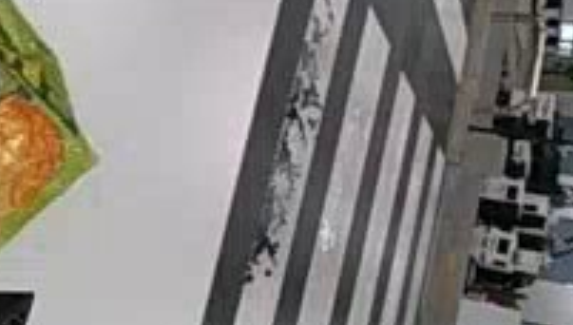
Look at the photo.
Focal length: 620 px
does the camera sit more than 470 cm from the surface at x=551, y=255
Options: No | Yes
Yes
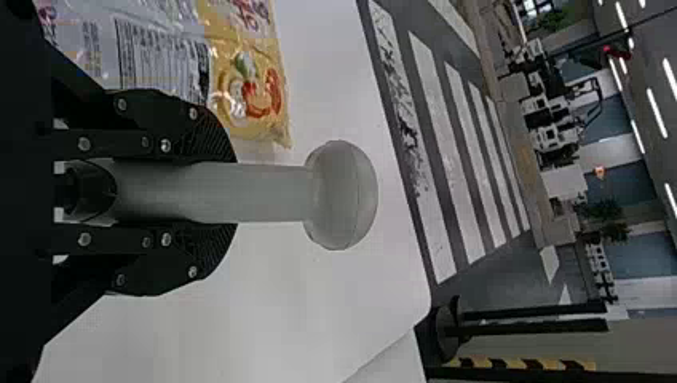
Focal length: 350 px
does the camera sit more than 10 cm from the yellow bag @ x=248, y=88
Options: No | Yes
Yes
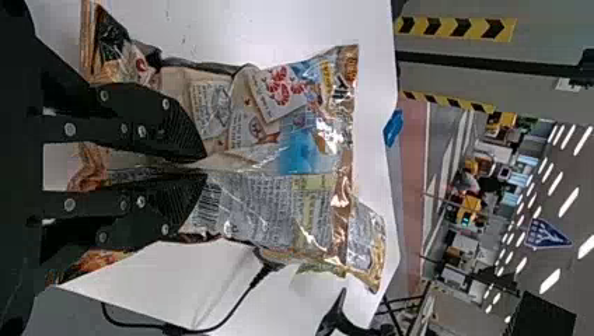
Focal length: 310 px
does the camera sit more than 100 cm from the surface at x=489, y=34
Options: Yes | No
Yes
